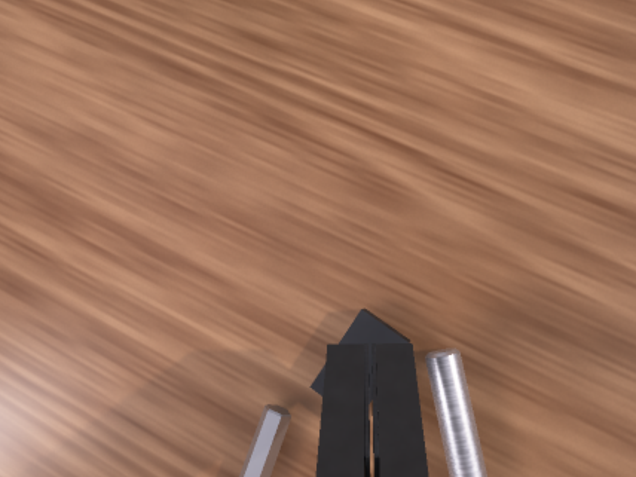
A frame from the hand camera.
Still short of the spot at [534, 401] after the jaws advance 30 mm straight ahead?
No
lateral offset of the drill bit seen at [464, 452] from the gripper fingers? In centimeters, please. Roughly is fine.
3 cm right
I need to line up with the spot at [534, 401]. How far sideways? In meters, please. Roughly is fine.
0.05 m right
